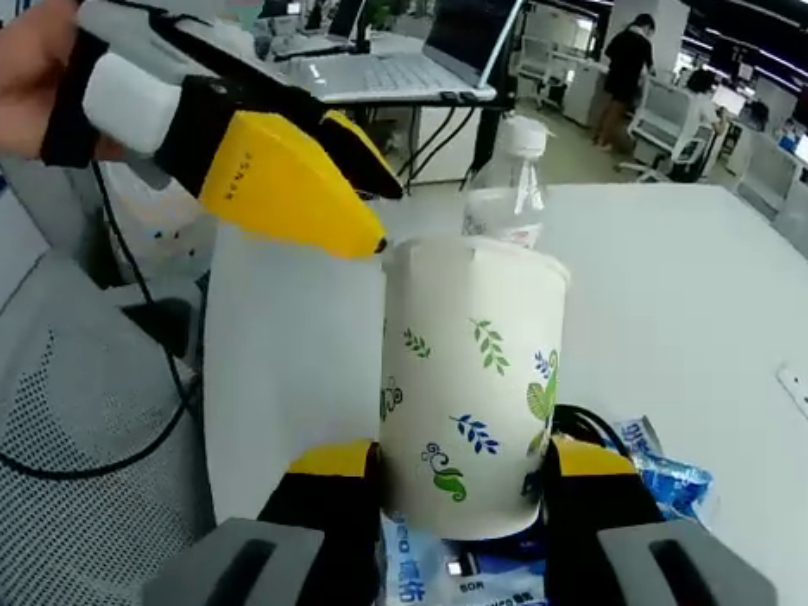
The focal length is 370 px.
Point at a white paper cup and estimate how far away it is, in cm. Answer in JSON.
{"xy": [472, 384], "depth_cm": 8.6}
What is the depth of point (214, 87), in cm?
6.7
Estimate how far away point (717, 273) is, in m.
0.460
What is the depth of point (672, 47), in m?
3.632
